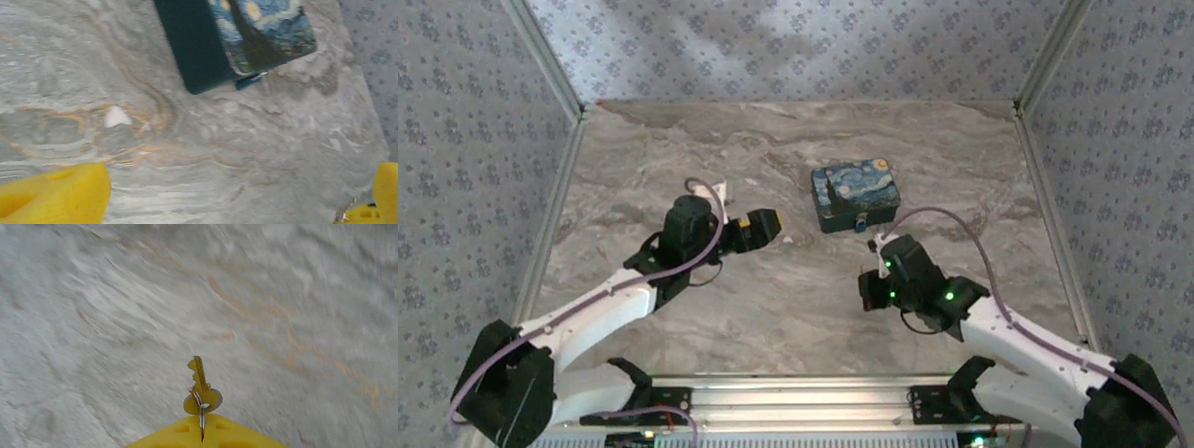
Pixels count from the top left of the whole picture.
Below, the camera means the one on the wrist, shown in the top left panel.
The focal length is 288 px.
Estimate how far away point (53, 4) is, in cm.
23.2
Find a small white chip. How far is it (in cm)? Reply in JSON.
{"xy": [115, 116], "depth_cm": 23.7}
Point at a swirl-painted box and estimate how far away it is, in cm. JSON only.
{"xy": [241, 19], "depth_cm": 27.5}
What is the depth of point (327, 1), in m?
0.657
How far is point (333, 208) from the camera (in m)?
0.410
